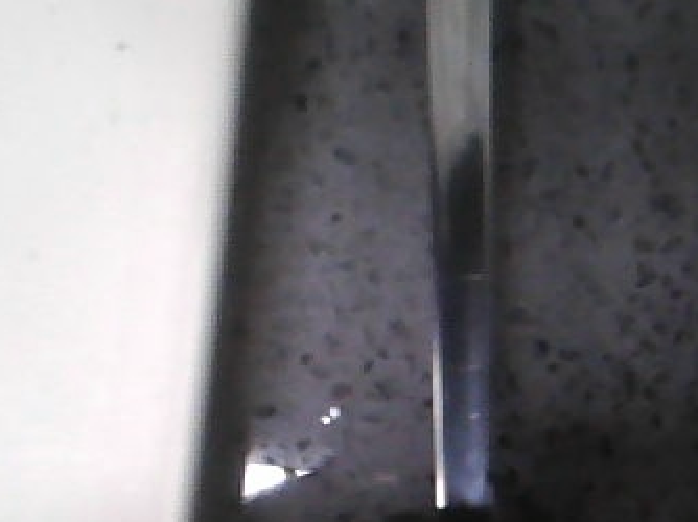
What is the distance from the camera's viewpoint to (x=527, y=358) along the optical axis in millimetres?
127

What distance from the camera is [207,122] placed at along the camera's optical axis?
0.128 m

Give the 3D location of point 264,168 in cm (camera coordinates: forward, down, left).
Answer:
(13.0, -1.1, 1.0)

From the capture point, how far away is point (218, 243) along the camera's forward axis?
0.422 feet

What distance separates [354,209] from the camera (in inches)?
5.08

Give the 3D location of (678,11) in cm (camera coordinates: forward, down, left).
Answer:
(12.5, -3.1, -4.1)

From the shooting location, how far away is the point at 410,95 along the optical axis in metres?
0.128

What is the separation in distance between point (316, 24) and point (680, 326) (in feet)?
0.193

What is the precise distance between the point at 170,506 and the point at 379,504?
0.026m

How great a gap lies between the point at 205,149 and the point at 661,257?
5.8cm

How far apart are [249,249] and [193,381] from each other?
0.058ft

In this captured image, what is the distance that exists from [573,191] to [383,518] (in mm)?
48

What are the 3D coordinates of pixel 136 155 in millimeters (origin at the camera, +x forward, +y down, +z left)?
(130, -13, 26)

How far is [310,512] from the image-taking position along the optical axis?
129 mm

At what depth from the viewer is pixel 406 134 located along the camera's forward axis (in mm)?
128

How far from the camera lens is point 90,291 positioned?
0.428 ft

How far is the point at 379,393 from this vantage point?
12.9 centimetres
